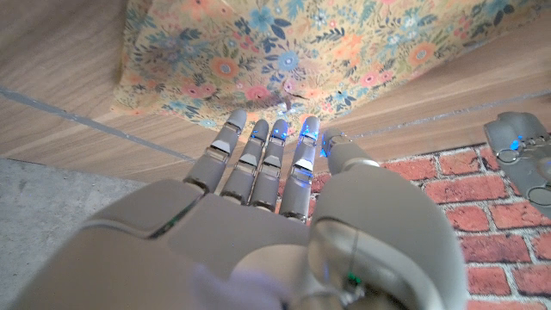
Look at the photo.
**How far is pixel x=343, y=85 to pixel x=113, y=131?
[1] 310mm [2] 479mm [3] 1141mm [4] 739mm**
[1]

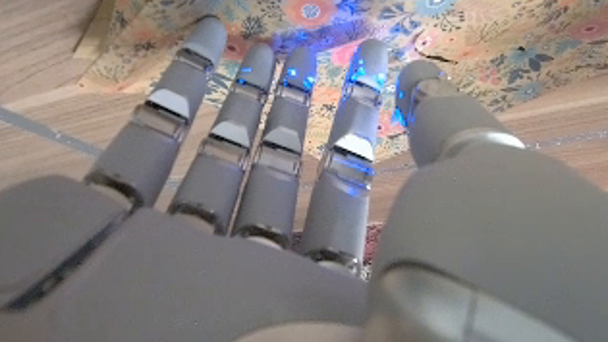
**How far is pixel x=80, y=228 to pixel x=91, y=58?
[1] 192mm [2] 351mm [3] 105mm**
[1]

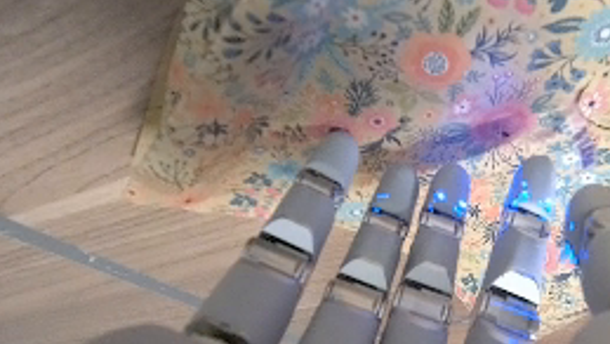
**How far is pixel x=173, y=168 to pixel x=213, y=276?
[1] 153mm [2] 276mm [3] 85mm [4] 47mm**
[1]

